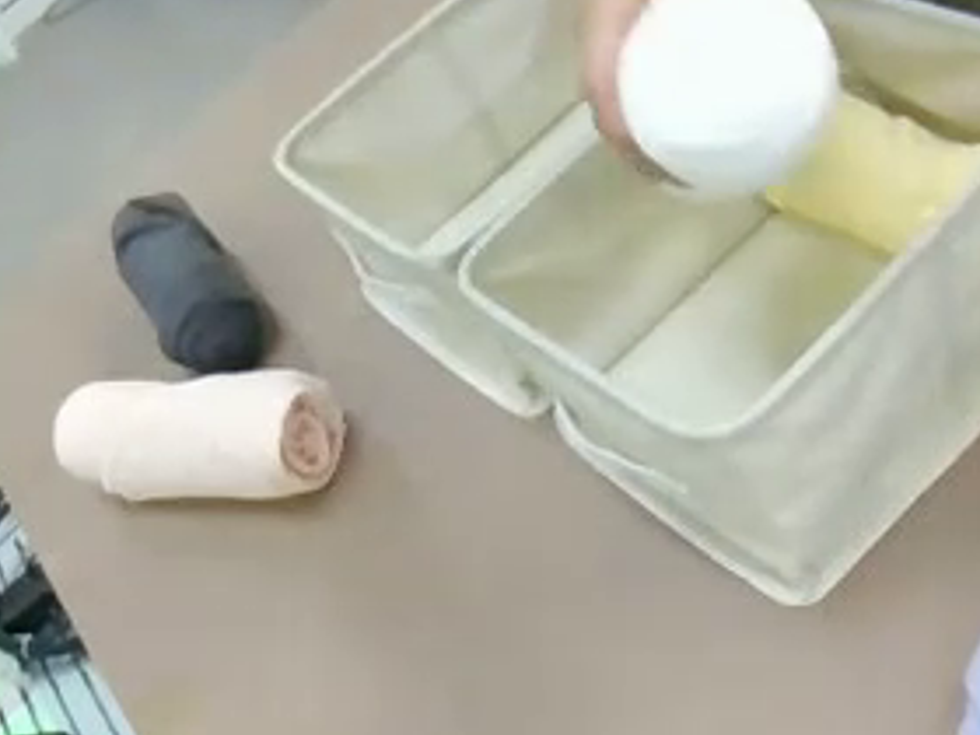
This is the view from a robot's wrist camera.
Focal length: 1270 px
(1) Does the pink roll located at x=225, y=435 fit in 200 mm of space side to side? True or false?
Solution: true
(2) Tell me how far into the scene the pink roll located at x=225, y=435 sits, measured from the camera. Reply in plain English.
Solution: It's about 782 mm away.
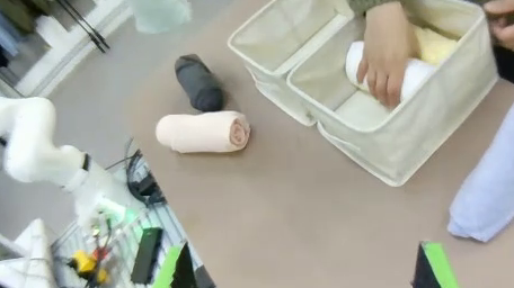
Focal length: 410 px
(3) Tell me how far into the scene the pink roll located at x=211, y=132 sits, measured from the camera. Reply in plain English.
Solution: It's about 783 mm away.
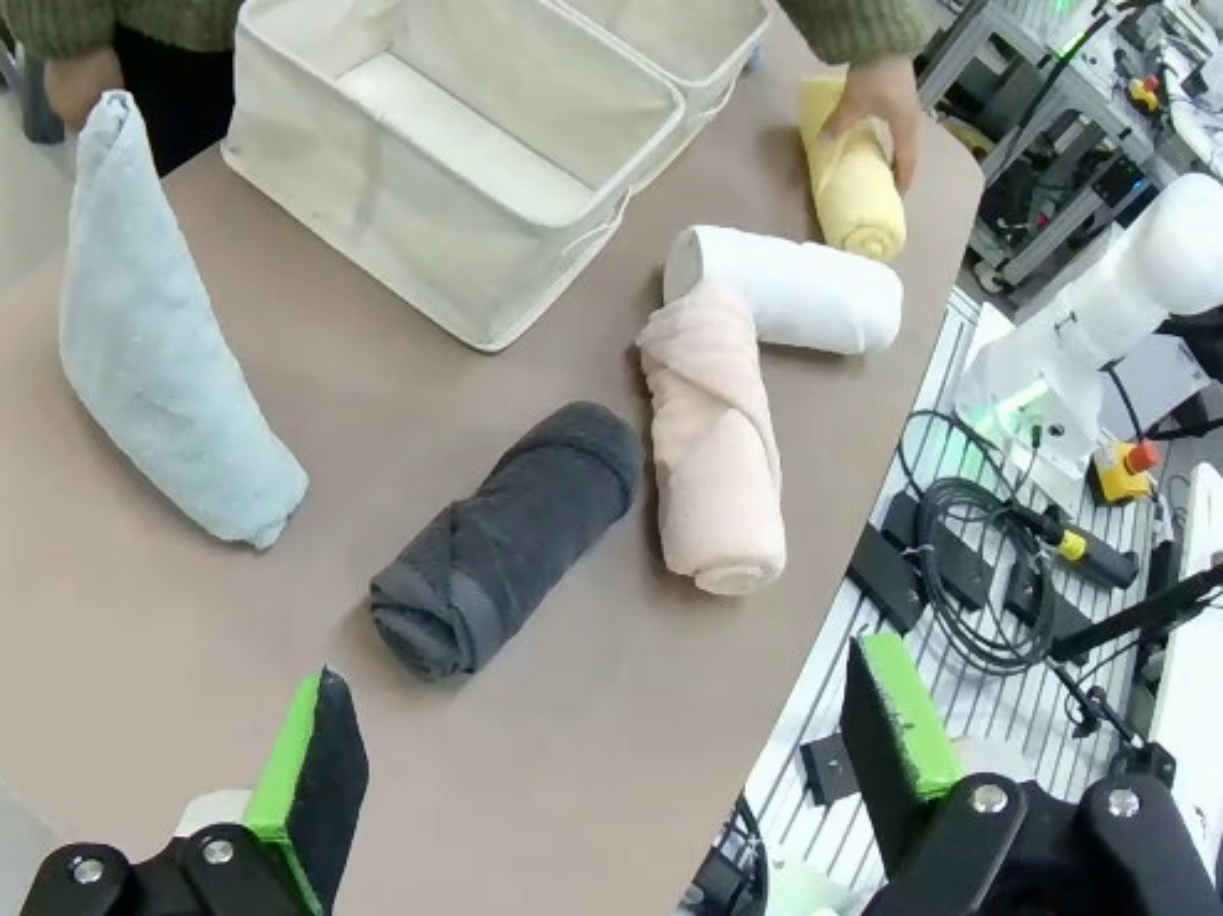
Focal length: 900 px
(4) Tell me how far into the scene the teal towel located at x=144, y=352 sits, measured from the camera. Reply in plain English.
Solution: It's about 451 mm away.
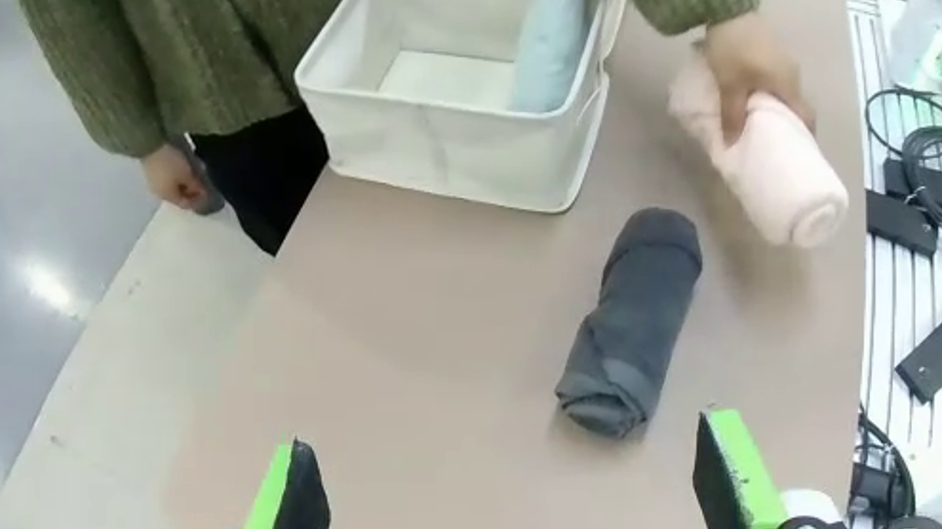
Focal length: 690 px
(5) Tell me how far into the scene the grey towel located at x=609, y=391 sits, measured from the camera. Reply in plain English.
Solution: It's about 505 mm away.
